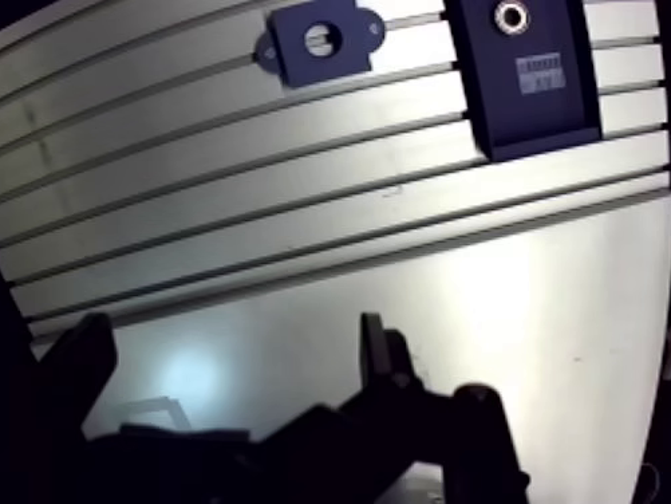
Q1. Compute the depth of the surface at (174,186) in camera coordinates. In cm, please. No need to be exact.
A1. 50 cm

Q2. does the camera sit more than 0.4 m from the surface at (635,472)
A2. yes

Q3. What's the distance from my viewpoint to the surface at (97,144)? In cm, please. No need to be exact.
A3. 47 cm

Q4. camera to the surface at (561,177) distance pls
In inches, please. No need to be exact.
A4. 20 in

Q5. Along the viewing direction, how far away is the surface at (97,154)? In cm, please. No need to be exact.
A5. 47 cm

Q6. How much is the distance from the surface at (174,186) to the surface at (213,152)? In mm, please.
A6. 56 mm

